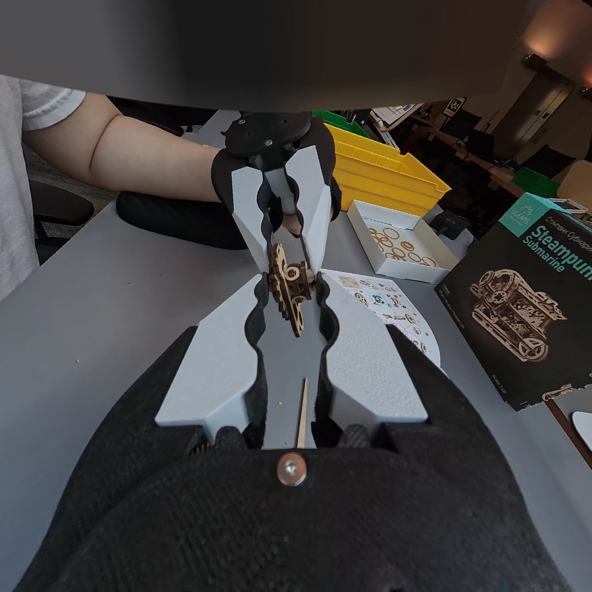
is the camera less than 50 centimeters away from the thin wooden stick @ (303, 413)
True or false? True.
